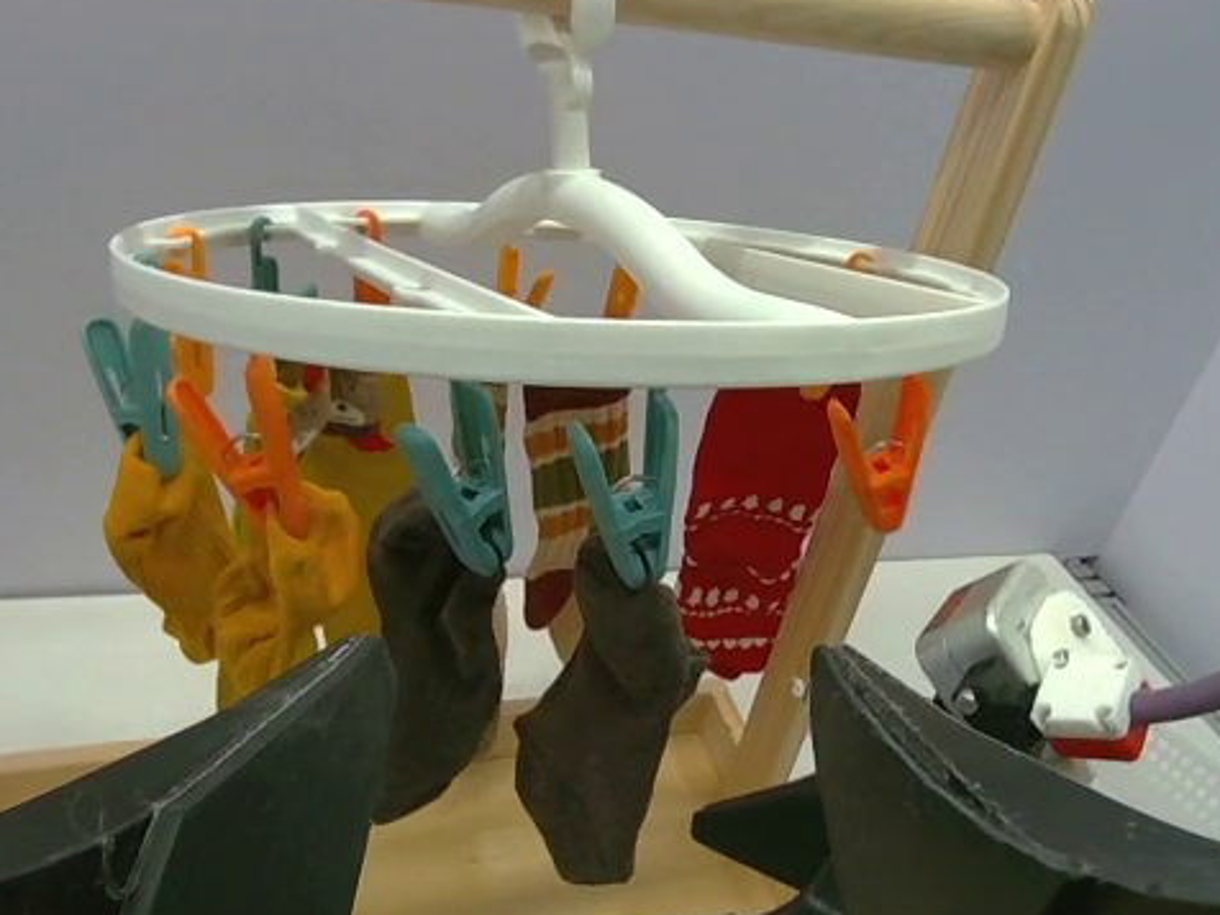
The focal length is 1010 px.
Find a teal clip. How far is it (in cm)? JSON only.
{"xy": [631, 511], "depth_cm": 29.8}
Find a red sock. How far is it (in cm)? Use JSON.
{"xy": [765, 460], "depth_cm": 55.5}
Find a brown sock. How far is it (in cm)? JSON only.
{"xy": [593, 739], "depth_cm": 34.2}
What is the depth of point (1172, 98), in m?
0.813
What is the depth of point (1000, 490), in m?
1.060
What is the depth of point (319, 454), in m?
0.517
